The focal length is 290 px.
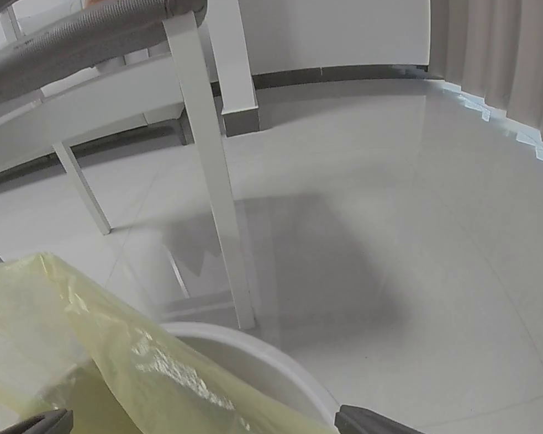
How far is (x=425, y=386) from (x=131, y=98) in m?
0.494

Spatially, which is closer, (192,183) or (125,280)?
(125,280)

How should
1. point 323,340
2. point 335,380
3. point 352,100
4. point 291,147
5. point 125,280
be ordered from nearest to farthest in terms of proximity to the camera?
point 335,380 → point 323,340 → point 125,280 → point 291,147 → point 352,100

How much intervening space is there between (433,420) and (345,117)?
1106 millimetres

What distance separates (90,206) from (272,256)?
474 millimetres

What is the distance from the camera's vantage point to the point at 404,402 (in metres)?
0.333

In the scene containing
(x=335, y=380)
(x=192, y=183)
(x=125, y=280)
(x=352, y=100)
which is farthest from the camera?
(x=352, y=100)

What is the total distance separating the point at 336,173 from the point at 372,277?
0.383m

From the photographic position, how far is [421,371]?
368mm

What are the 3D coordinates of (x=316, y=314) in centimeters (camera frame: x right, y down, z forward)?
(7.8, 15.7, 46.1)

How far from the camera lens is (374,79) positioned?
1.743m

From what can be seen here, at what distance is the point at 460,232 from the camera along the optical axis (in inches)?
23.81

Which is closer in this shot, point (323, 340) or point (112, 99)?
point (112, 99)

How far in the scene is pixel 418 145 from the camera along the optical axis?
957mm

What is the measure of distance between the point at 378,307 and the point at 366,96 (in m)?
1.276

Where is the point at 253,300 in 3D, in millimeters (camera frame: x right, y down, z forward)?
(-29, 145, 489)

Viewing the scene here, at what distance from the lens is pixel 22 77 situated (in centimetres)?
16.8

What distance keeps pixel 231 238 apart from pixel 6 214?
1.208 meters

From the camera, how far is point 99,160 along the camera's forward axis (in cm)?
115.8

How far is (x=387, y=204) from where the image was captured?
0.696 meters

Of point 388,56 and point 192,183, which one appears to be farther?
point 388,56

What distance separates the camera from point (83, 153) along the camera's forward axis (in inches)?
51.05

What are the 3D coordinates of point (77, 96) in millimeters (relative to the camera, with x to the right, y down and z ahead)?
(-161, -113, 208)
